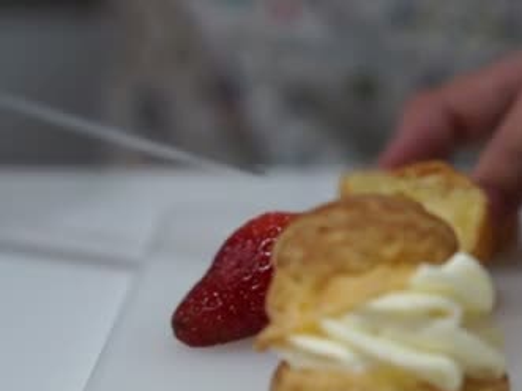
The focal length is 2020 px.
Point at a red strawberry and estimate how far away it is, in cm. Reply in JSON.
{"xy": [232, 287], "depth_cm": 52.3}
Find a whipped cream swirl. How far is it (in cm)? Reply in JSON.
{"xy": [415, 330], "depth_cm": 45.0}
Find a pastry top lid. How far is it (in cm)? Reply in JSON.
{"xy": [349, 259], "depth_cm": 44.7}
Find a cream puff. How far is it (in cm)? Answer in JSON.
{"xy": [384, 341], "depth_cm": 44.6}
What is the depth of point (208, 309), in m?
0.52
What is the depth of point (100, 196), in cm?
69.8
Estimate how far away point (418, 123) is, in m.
0.67
